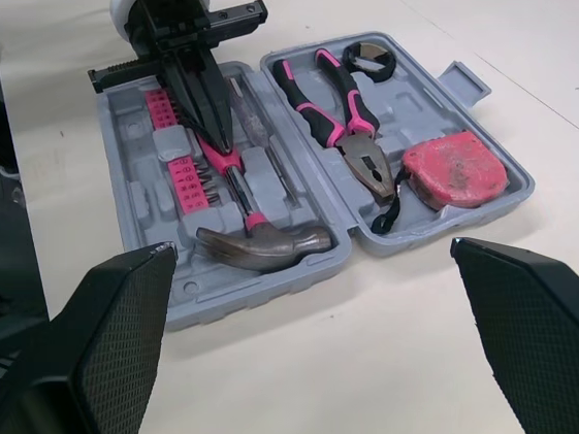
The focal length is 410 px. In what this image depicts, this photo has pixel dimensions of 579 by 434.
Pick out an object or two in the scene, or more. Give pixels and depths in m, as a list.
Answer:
- black tape roll (367, 59): 0.353 m

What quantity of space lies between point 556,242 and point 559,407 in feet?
0.717

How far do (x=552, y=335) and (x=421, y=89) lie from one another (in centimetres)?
28.9

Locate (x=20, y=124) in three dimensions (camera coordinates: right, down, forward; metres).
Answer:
(-0.213, -0.074, 0.310)

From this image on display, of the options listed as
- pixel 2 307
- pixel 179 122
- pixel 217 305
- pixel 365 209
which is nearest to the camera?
pixel 217 305

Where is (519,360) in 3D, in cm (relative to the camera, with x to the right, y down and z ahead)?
(4.3, 2.7, 7.7)

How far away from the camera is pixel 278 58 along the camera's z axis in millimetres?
339

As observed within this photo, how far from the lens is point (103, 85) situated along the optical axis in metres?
0.263

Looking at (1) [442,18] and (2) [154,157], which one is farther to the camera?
(1) [442,18]

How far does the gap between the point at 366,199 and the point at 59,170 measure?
8.42 inches

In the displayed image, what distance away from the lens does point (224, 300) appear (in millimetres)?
209

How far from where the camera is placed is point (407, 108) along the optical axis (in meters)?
0.310

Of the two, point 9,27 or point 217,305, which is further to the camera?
point 9,27

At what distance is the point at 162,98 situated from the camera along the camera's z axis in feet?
0.996

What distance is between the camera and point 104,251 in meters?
0.240

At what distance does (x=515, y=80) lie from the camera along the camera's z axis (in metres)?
0.358

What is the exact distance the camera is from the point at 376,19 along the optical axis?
420 mm

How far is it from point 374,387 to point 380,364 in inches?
0.46
